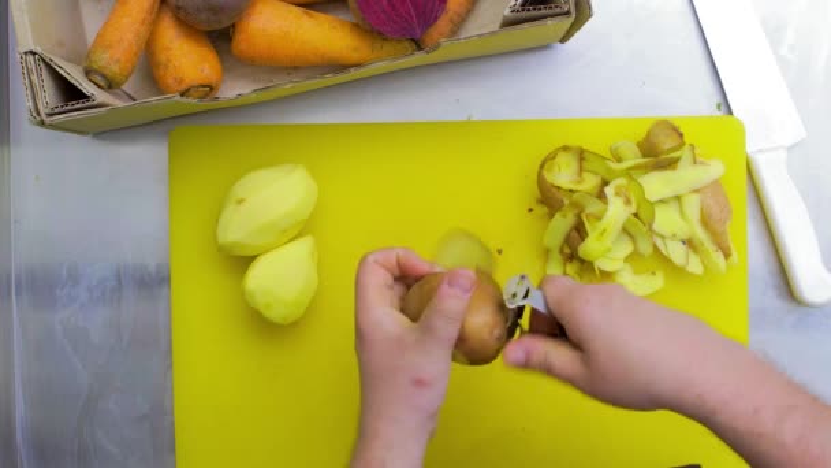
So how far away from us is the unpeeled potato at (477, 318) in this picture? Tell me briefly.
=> The unpeeled potato at (477, 318) has a depth from the camera of 685 millimeters.
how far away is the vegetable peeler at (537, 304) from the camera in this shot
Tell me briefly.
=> The camera is separated from the vegetable peeler at (537, 304) by 686 millimeters.
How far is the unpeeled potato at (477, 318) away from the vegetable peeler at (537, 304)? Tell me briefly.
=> Going straight from the unpeeled potato at (477, 318) to the vegetable peeler at (537, 304) covers 41 millimeters.
